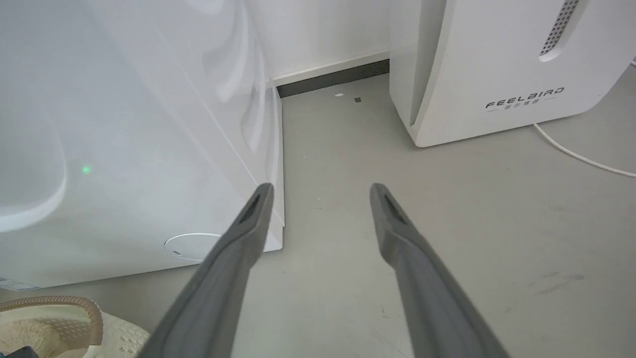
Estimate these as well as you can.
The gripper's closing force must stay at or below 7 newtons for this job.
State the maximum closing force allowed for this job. The maximum closing force allowed is 7 newtons.
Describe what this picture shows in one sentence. Two grey gripper fingers reach over a grey floor between two white appliances, with part of a woven basket at the lower left.
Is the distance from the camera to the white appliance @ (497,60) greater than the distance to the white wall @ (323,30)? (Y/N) N
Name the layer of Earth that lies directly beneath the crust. The mantle
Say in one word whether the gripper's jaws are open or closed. Open
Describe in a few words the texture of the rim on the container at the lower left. Woven, braided-looking tan rim
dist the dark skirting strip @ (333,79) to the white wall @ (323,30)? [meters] about 0.151 m
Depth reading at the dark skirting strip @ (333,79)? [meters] about 0.758 m
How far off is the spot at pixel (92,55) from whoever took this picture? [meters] about 0.157 m
